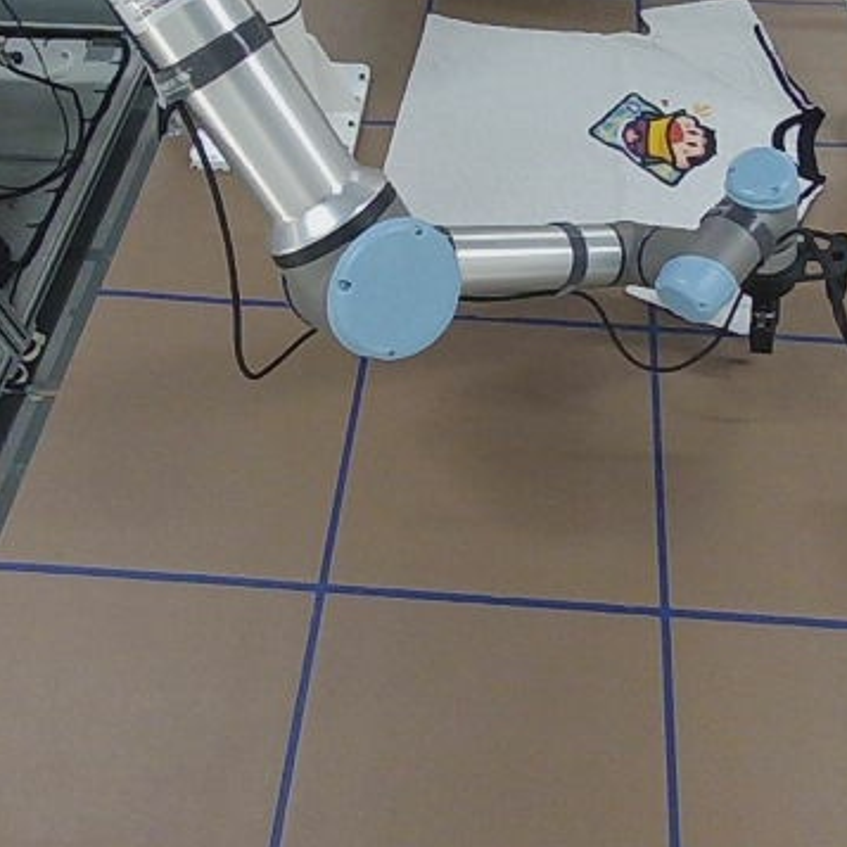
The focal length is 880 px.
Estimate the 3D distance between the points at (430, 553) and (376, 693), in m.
0.169
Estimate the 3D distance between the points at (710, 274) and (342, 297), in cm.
41.9
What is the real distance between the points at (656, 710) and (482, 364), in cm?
48.6
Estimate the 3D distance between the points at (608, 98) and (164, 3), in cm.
102.9
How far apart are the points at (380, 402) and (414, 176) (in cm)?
41.9
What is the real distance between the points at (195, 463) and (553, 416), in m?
0.464
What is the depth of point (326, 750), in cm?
92.5
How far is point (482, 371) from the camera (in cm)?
119.5
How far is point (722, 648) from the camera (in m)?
0.984
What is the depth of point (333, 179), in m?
0.678
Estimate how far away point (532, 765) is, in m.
0.914
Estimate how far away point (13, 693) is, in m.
0.955
